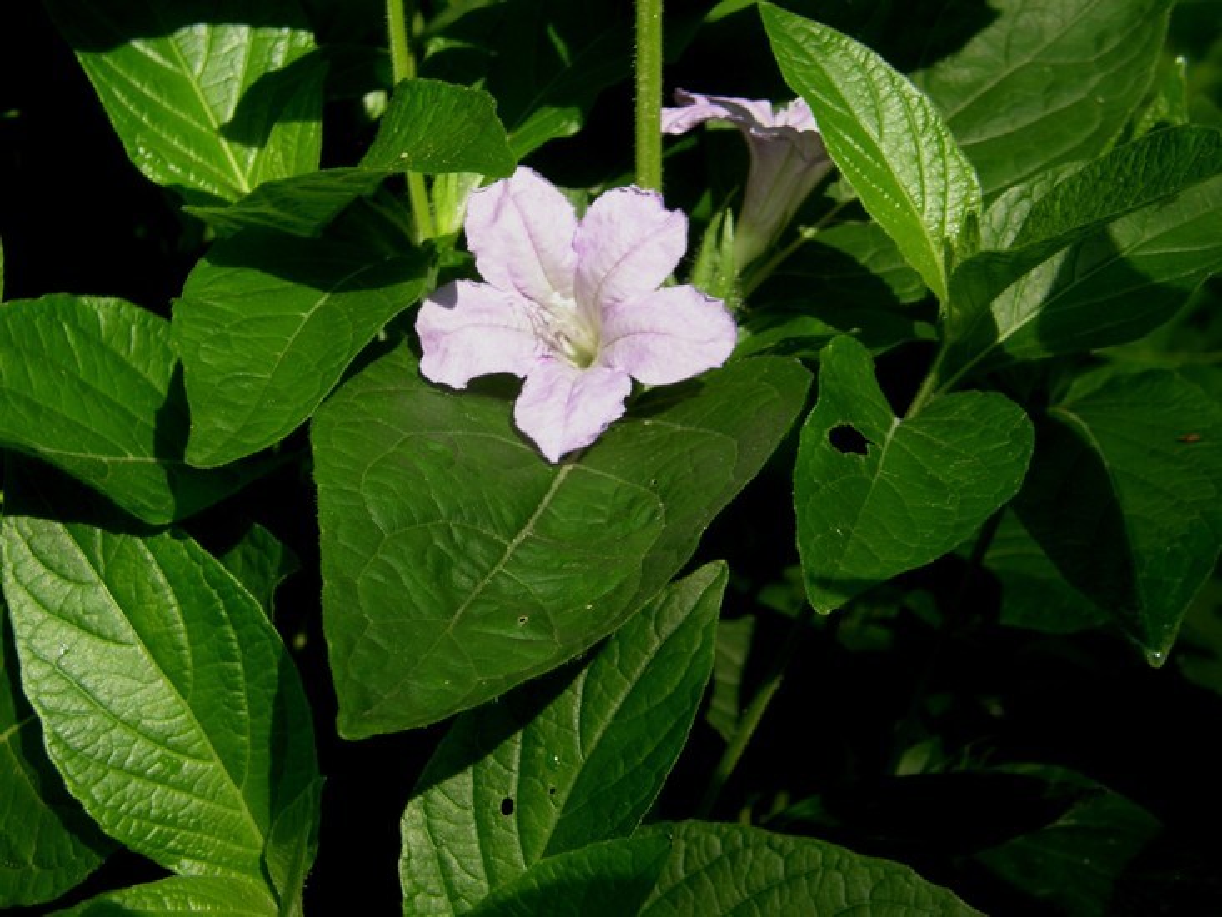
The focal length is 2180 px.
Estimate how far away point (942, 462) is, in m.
0.269
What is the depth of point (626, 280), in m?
0.284
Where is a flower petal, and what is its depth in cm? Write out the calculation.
Location: (524, 237)
Endpoints: (499, 182), (554, 302)
Size in pixels = sqrt((554 - 499)**2 + (302 - 182)**2) = 132 px
Real size ~ 1.7 cm
Distance = focal length * real size / size in pixels = 2180 * 1.7 / 132 = 28.1 cm
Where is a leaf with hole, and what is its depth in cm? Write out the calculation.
Location: (894, 477)
Endpoints: (801, 544), (1007, 400)
Size in pixels = sqrt((1007 - 801)**2 + (544 - 400)**2) = 251 px
Real size ~ 3.0 cm
Distance = focal length * real size / size in pixels = 2180 * 3.0 / 251 = 26.1 cm
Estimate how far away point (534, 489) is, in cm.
26.6
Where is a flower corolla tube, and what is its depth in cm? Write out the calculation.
Location: (572, 307)
Endpoints: (422, 307), (729, 314)
Size in pixels = sqrt((729 - 422)**2 + (314 - 307)**2) = 307 px
Real size ~ 4.0 cm
Distance = focal length * real size / size in pixels = 2180 * 4.0 / 307 = 28.4 cm
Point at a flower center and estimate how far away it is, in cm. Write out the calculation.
Location: (567, 332)
Endpoints: (539, 302), (592, 364)
Size in pixels = sqrt((592 - 539)**2 + (364 - 302)**2) = 82 px
Real size ~ 1.1 cm
Distance = focal length * real size / size in pixels = 2180 * 1.1 / 82 = 29.2 cm
